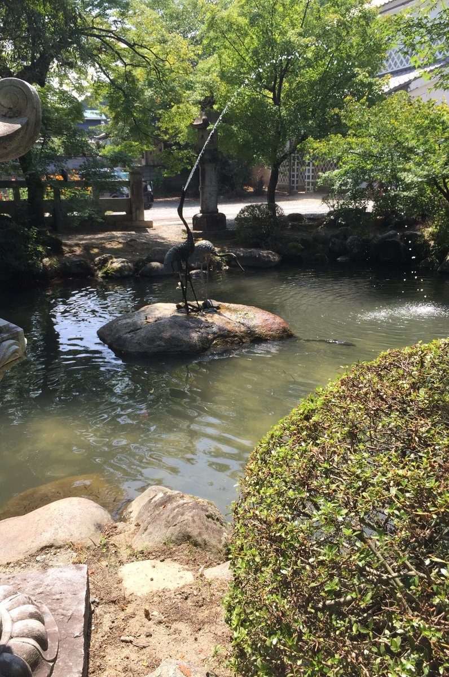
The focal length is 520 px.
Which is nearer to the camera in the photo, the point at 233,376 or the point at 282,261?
the point at 233,376

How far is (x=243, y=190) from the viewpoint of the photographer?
32.1 meters

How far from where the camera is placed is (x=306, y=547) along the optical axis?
7.30 feet

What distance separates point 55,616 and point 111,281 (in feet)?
41.4

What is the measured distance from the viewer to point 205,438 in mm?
6246

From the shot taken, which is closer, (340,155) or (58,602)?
(58,602)

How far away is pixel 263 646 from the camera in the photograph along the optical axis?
2273 millimetres

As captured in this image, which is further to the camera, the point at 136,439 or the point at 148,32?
the point at 148,32

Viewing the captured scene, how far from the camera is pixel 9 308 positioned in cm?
1220

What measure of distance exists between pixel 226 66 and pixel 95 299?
10.4 meters

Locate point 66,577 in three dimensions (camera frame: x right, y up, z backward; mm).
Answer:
(-929, -1407, -3086)

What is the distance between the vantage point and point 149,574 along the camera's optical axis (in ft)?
12.0

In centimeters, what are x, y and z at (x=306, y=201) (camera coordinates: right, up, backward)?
(456, 762, -2908)

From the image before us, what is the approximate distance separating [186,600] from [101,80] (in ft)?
53.8

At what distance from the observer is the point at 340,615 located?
2.05m

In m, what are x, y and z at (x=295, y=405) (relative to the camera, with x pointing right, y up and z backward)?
(0.94, -0.88, -6.87)

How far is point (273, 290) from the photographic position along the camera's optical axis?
45.0 ft

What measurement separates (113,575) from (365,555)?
89.1 inches

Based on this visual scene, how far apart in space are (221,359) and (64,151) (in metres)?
9.56

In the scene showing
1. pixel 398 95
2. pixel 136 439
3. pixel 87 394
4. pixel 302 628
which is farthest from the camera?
pixel 398 95

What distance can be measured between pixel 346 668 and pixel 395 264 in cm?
1620

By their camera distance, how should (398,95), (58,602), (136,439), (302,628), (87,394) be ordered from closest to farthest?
(302,628) < (58,602) < (136,439) < (87,394) < (398,95)

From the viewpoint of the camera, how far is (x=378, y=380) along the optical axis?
329cm
